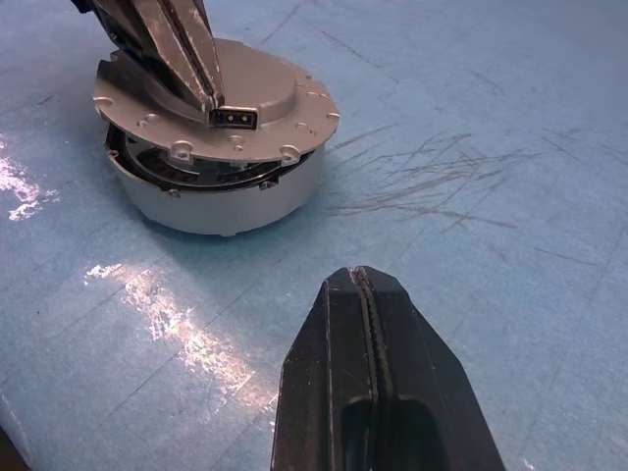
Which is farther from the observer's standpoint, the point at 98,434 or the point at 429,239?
the point at 429,239

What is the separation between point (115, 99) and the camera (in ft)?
0.441

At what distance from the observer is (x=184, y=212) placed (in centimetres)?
14.5

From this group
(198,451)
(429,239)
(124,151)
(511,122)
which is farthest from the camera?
(511,122)

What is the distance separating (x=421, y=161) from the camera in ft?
0.658

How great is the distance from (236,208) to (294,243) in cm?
3.3

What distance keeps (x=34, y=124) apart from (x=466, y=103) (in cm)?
24.0

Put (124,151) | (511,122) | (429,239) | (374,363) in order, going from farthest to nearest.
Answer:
(511,122) → (429,239) → (124,151) → (374,363)

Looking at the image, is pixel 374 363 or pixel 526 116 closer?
pixel 374 363

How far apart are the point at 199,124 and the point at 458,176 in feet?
0.427

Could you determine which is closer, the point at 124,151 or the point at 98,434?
the point at 98,434

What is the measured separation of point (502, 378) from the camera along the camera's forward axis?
0.138 m

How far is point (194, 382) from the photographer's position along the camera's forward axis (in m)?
0.131

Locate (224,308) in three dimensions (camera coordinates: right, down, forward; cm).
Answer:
(-3.2, 2.7, 14.7)

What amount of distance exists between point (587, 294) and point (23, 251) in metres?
0.233

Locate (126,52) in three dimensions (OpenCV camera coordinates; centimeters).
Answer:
(-6.7, -6.8, 14.0)

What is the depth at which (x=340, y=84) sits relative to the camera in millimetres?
235

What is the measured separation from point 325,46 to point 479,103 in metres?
0.107

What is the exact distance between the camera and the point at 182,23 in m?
0.126

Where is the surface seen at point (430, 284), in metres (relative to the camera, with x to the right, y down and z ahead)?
(0.050, 0.019, 0.159)

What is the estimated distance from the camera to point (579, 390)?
13.8 centimetres

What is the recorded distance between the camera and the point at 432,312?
0.498ft

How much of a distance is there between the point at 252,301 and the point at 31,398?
0.078 m
